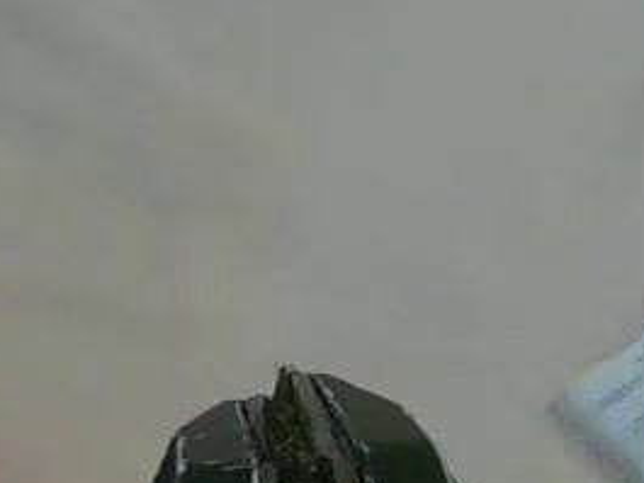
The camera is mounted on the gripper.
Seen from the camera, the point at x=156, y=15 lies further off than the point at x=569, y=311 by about 24.7 cm.
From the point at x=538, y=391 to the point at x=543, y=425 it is 2.0 cm.
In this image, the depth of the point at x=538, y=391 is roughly 51.1 cm.
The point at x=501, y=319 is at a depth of 54.6 cm.
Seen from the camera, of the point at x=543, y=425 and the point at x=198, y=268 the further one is the point at x=198, y=268.
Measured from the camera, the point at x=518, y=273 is 56.8 cm away.
